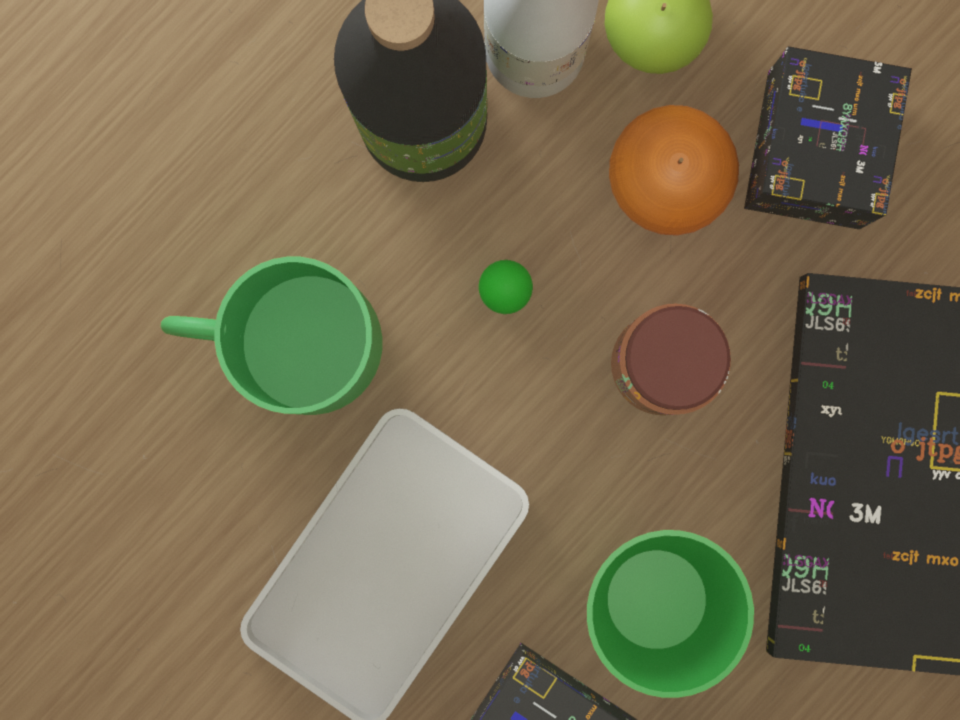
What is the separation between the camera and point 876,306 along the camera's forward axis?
1112 millimetres

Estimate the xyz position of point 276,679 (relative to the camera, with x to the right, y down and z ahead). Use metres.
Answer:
(-0.119, 0.188, 1.138)

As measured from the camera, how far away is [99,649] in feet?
3.736

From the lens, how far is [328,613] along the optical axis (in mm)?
1136

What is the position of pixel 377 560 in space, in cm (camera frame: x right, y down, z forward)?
(-6.0, 11.8, 113.7)

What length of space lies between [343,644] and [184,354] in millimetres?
195

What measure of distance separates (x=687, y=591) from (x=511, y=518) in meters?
0.111

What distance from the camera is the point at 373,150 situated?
1085mm

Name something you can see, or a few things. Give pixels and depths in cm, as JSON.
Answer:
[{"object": "jar", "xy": [671, 360], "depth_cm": 104.0}, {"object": "ball", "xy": [505, 286], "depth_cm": 111.3}]

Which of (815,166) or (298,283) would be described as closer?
(815,166)

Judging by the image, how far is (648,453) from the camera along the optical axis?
114.1 cm

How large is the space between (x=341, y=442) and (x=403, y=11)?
360mm

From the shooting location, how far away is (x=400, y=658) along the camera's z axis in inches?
44.67

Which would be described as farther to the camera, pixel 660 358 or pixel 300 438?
pixel 300 438

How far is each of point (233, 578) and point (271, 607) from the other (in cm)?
2.8

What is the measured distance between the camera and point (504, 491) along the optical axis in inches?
44.79

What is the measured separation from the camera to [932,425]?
1110 millimetres
